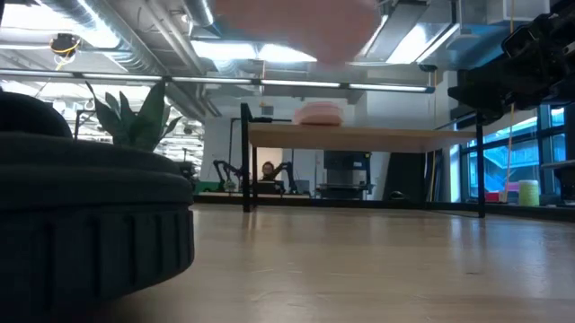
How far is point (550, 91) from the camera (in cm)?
35.2
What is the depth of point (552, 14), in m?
0.356
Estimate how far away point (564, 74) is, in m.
0.310
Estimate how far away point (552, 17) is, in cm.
35.5
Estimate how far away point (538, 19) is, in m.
0.372
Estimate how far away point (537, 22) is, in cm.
37.4
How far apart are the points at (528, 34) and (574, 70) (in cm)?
10.9
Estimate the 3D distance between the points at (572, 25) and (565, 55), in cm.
3.0
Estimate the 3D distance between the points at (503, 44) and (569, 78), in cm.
13.4
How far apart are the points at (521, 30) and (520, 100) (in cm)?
9.2
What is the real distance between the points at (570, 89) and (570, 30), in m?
0.077
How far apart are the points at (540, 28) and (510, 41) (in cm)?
3.9
